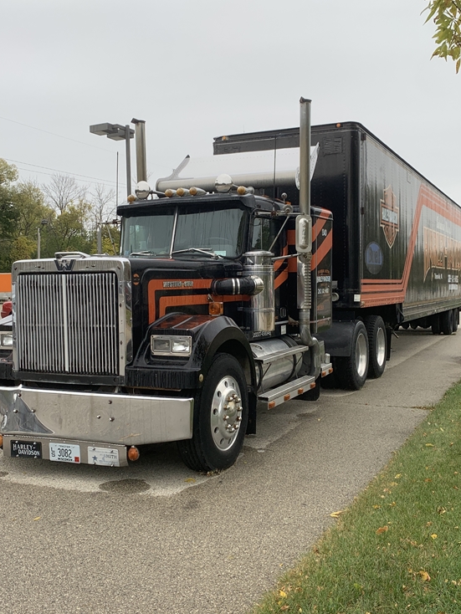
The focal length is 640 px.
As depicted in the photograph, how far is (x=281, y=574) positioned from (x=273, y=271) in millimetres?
3824

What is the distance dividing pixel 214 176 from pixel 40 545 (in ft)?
17.0

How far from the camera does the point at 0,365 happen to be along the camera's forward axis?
581 cm

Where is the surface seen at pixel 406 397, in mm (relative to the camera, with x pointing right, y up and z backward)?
(2526, -1304, -9162)

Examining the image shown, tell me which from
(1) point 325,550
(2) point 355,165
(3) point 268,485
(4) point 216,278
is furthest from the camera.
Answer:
(2) point 355,165

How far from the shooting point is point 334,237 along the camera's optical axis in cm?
961

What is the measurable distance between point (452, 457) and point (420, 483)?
2.74 ft

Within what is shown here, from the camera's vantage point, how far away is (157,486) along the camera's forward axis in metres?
5.36

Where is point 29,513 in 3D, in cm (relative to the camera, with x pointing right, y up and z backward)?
(-149, -153, -475)

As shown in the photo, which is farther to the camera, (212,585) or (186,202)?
(186,202)

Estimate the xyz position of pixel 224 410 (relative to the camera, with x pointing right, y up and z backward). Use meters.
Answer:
(-0.05, -0.91, -5.65)

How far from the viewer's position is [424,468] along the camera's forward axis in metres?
5.36

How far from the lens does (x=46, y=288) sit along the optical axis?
5.58 meters

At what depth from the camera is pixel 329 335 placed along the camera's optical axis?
31.6ft

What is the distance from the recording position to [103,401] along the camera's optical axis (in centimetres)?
521

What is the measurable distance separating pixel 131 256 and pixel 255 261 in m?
1.29

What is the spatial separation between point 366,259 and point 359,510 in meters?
5.89

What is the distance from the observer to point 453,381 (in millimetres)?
10391

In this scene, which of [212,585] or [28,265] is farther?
[28,265]

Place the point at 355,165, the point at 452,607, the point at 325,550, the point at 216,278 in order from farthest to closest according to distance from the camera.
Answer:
the point at 355,165 → the point at 216,278 → the point at 325,550 → the point at 452,607

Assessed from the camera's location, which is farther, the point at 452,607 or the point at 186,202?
the point at 186,202

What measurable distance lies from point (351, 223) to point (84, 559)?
22.0ft

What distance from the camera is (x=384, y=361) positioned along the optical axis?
11266 mm
